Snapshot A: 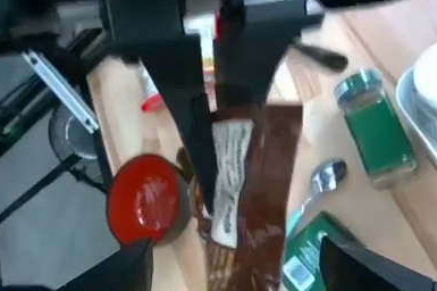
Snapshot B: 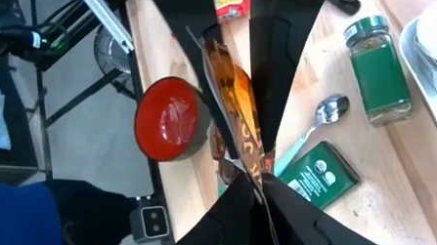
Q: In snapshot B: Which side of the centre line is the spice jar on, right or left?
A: Right
